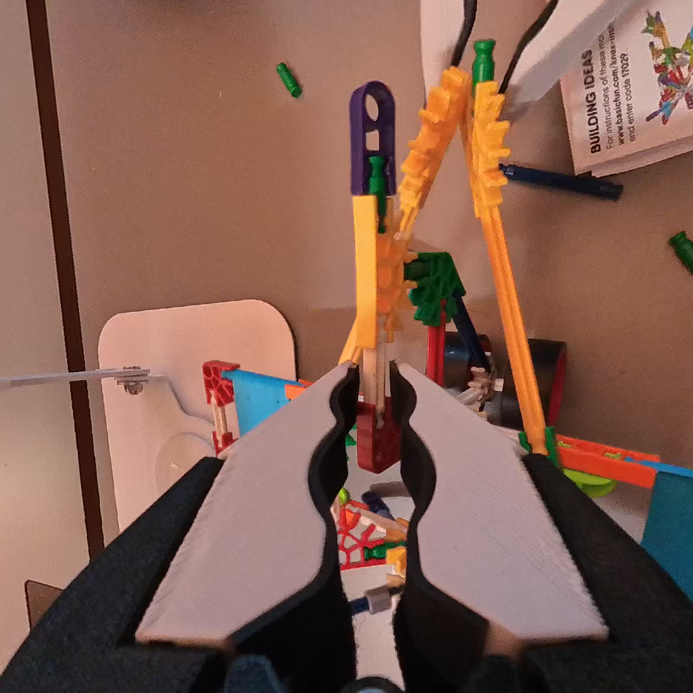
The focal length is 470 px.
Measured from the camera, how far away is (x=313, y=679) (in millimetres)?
234

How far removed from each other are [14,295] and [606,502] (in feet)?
1.480

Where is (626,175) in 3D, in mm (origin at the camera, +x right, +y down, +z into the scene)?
(122, -71, 204)

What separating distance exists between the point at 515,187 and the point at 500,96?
0.092 meters

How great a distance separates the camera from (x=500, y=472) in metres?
0.086

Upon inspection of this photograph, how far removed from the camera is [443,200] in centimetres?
24.2

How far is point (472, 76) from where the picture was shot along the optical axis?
0.147 meters

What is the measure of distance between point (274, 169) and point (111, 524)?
0.953 feet

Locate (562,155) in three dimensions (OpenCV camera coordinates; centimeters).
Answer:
(9.8, -8.3, 21.7)

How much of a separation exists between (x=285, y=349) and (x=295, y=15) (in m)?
0.177

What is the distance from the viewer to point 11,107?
399mm

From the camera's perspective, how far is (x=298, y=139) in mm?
282

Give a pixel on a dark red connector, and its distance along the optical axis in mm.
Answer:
(376,440), 133 mm

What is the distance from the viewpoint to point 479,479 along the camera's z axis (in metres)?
0.084

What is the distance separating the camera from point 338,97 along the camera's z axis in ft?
0.887
